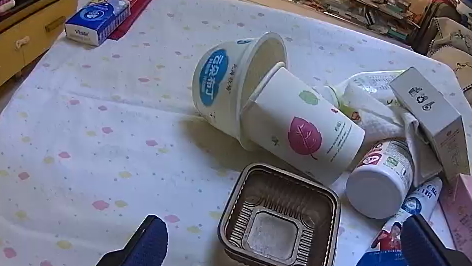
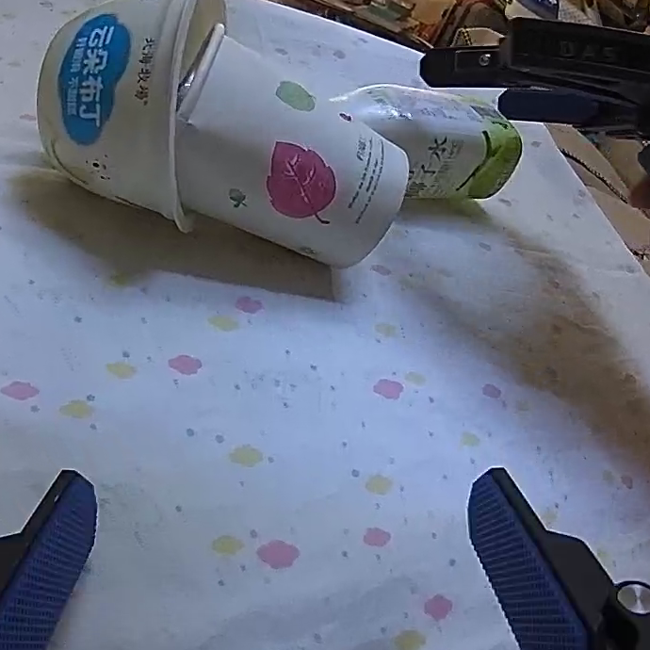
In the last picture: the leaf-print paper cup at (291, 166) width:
2 inches
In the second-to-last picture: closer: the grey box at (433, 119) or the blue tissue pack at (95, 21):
The grey box
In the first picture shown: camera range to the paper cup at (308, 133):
8 inches
